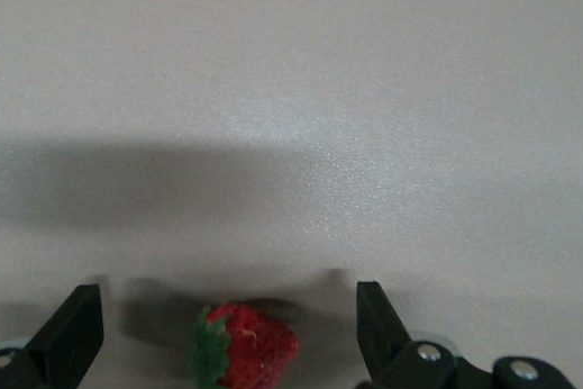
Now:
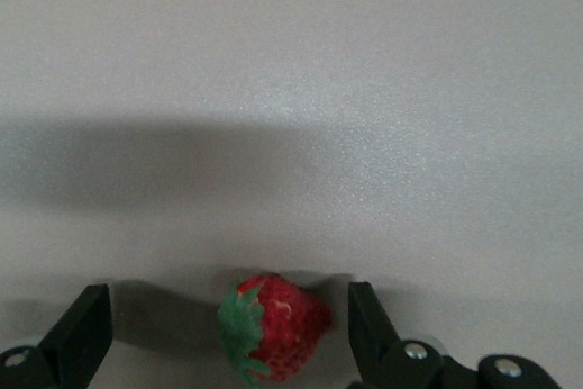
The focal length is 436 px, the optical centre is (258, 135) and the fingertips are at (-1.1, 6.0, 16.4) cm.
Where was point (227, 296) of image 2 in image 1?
[196, 324]
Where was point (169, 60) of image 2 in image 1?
[161, 77]
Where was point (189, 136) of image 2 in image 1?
[175, 157]
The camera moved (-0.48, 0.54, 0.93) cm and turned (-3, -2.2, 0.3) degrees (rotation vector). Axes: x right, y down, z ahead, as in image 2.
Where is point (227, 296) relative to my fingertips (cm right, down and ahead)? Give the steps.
Match in image 1: (196, 324)
Lens distortion: small
Without the rotation = (196, 324) rotated by (3, 2.2, -0.3) degrees = (215, 297)
Parallax in x = 215 − 227 = -12 px
Pixels from centre = 215 − 258 = -43 px
Depth = (focal length × move right − pixels from centre × move ahead) ÷ parallax = (436 × (-0.48) − (-43) × 0.93) ÷ (-12) = (-209.28 − (-39.99)) ÷ (-12) = -169.29 ÷ (-12) = 14.1 cm
Right of the camera = (x − centre x) × depth ÷ focal length = (227 − 258) × 14.1 ÷ 436 = -1.0 cm
Down from the camera = (y − centre y) × depth ÷ focal length = (296 − 135) × 14.1 ÷ 436 = 5.2 cm
From the fingertips = (right, down, depth) − fingertips = (-1.0, 5.2, 14.1) − (-1.1, 6.0, 16.4) = (0.1, -0.8, -2.3) cm
If I closed now, would that point be between the fingertips? yes
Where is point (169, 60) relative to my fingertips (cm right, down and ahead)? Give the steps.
Match in image 1: (161, 77)
Lens distortion: small
Without the rotation = (161, 77) rotated by (3, 2.2, -0.3) degrees = (177, 55)
Parallax in x = 177 − 169 = 8 px, too small to triangulate
Depth ≈ 15.5 cm
Right of the camera = (x − centre x) × depth ÷ focal length = (169 − 258) × 15.5 ÷ 436 = -3.2 cm
Down from the camera = (y − centre y) × depth ÷ focal length = (60 − 135) × 15.5 ÷ 436 = -2.7 cm
From the fingertips = (right, down, depth) − fingertips = (-3.2, -2.7, 15.5) − (-1.1, 6.0, 16.4) = (-2.1, -8.7, -0.9) cm
If I closed now, would that point be between the fingertips? no
